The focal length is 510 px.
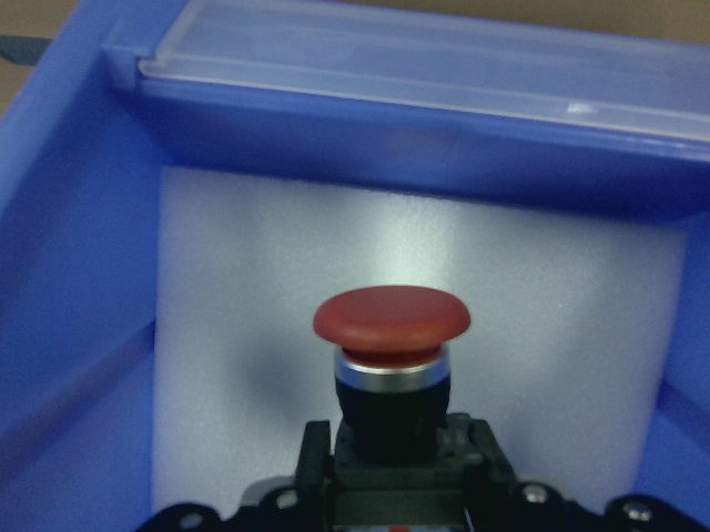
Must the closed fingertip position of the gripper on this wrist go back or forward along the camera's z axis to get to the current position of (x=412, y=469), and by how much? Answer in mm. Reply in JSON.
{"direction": "back", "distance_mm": 35}

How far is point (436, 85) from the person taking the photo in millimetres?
126

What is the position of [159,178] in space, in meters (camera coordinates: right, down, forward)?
(-0.064, -0.026, 0.161)

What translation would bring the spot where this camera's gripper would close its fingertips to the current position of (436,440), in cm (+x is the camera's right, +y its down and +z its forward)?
(0.9, -1.3, -2.5)

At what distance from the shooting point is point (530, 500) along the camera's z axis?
4.30 inches

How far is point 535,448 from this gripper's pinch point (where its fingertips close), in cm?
5.7

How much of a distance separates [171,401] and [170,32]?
122 millimetres

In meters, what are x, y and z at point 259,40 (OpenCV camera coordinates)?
(-0.026, -0.057, 0.131)

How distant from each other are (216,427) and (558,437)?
122mm

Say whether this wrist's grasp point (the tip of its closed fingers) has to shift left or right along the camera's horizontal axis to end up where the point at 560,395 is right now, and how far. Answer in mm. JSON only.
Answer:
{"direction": "right", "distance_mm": 59}

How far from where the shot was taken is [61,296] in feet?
0.391

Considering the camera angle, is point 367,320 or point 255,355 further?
point 255,355

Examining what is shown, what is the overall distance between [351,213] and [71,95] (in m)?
0.085

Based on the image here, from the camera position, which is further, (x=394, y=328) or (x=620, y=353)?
(x=620, y=353)

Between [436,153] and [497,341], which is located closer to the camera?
[436,153]

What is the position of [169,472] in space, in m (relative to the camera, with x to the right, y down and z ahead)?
(-0.071, 0.077, 0.188)

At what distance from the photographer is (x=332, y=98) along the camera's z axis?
0.408 feet

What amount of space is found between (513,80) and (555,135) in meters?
0.018

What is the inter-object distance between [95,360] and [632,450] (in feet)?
0.586

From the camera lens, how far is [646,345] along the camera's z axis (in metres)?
0.174

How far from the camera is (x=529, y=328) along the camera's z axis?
17.4cm

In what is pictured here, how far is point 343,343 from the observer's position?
0.417 ft

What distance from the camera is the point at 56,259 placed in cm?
11.5

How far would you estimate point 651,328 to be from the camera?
17.3cm

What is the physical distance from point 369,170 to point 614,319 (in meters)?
0.097
